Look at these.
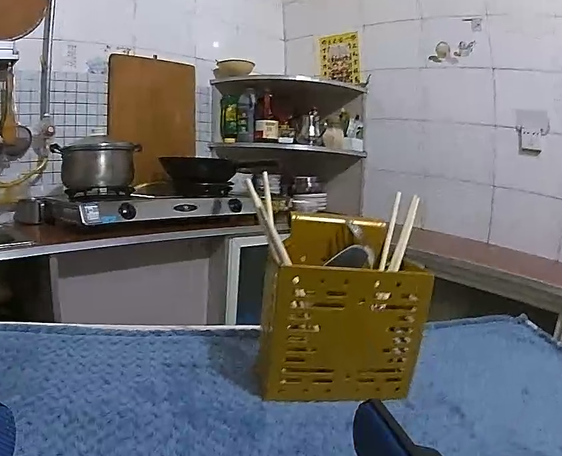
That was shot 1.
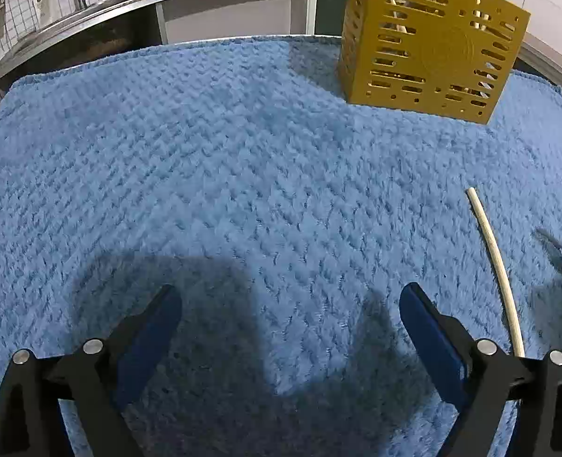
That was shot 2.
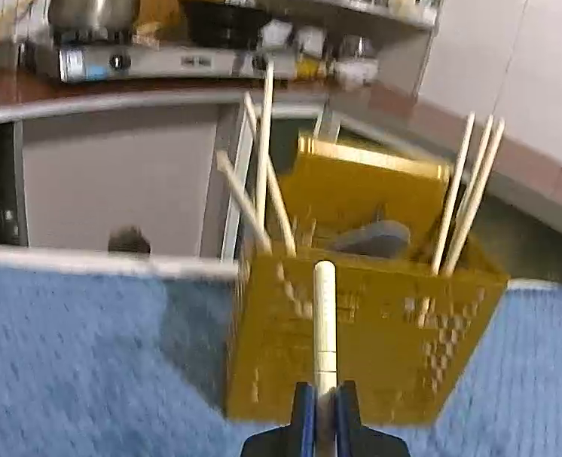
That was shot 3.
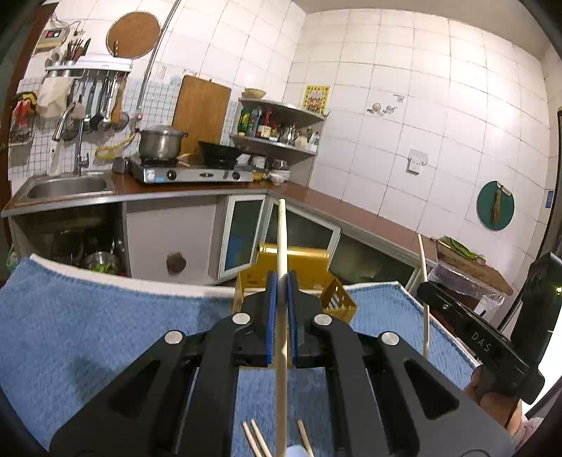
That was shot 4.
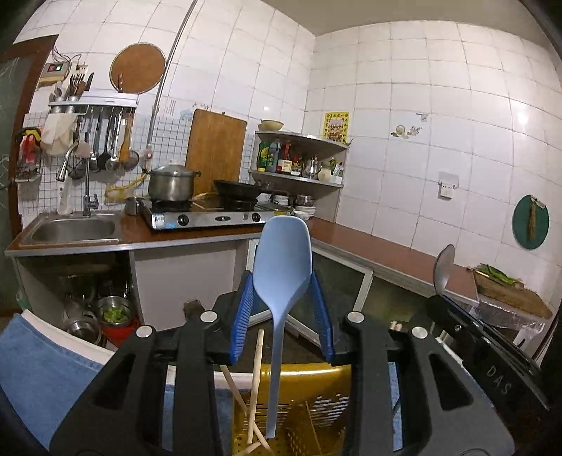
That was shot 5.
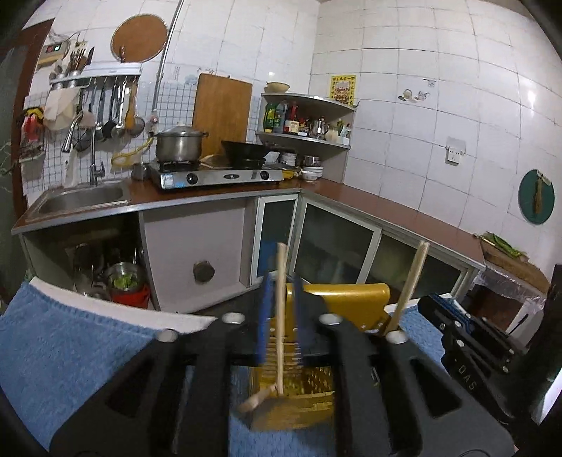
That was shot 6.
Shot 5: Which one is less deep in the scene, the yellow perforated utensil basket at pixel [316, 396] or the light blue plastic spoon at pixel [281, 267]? The light blue plastic spoon.
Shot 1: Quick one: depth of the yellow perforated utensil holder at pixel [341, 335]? 36 cm.
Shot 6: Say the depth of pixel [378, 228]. 98 cm.
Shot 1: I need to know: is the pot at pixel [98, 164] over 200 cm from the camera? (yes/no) No.
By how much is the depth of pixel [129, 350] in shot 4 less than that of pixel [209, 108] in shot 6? 104 cm.
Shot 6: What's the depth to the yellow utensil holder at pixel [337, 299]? 18 cm.
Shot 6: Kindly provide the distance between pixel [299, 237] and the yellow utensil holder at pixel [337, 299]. 121 cm.
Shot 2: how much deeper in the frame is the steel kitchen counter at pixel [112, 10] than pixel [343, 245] 40 cm.
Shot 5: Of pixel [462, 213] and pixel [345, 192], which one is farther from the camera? Pixel [345, 192].
